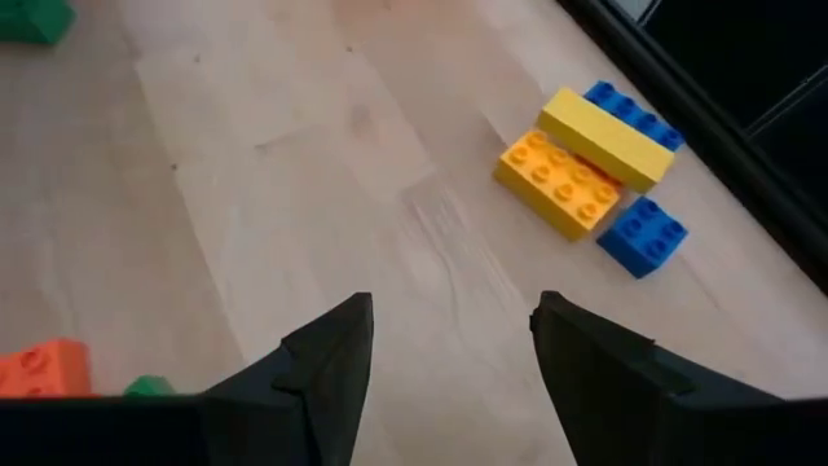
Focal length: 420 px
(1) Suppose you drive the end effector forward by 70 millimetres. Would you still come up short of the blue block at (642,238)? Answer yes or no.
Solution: Yes.
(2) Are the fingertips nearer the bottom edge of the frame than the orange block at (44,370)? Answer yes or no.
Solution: No.
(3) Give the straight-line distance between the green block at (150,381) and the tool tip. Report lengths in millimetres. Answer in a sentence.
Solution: From the end effector fingertips to the green block at (150,381) it is 150 millimetres.
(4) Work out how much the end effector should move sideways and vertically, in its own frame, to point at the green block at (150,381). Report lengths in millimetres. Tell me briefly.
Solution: It's 125 millimetres left and 66 millimetres down.
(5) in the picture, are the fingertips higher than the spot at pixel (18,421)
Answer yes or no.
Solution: Yes.
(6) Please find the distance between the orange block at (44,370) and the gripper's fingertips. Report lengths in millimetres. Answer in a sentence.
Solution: The gap between the jaw tips and the orange block at (44,370) is about 183 millimetres.
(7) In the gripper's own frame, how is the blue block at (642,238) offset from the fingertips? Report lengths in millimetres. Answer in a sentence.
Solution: It's 111 millimetres right, 24 millimetres down and 113 millimetres forward in the gripper's frame.
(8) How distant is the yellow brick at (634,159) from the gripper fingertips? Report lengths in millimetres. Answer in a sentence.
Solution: Distance from the claw tips to the yellow brick at (634,159) is estimated at 166 millimetres.
